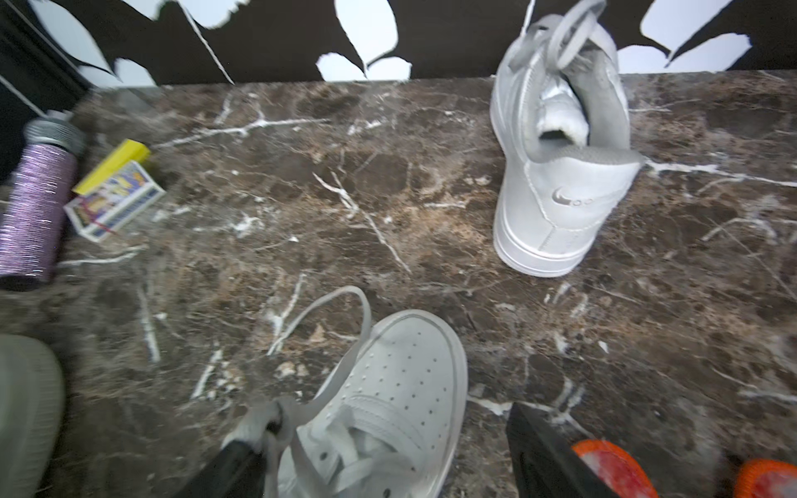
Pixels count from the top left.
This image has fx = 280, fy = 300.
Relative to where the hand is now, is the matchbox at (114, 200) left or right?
left
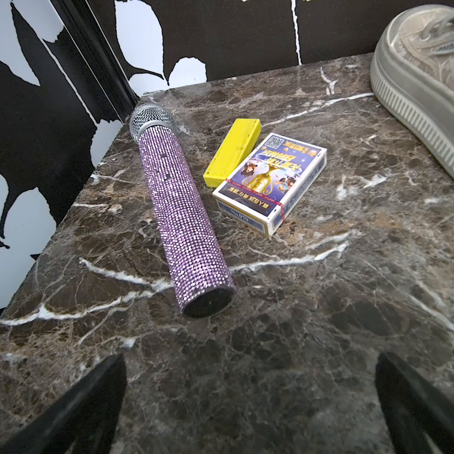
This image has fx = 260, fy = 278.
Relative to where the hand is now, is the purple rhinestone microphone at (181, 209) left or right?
left
